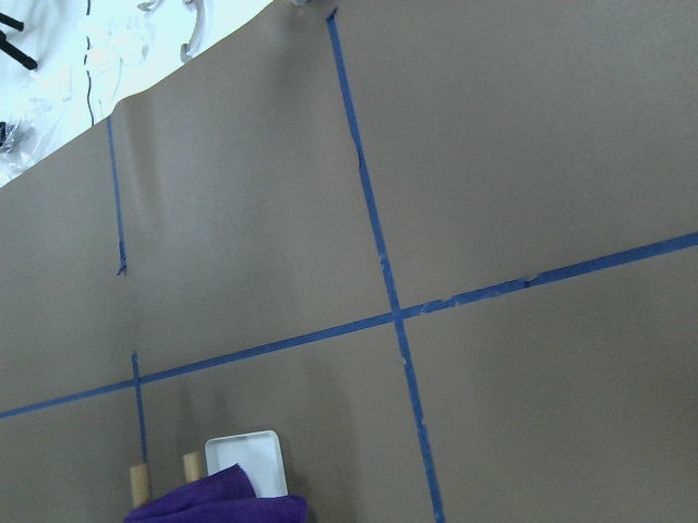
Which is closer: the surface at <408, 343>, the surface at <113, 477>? the surface at <408, 343>
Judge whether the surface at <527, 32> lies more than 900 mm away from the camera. no
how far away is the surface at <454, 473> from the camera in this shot roughly 461 mm
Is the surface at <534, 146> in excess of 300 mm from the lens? yes
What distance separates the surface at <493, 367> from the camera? roughly 450 mm
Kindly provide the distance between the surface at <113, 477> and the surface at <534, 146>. roughly 687 mm
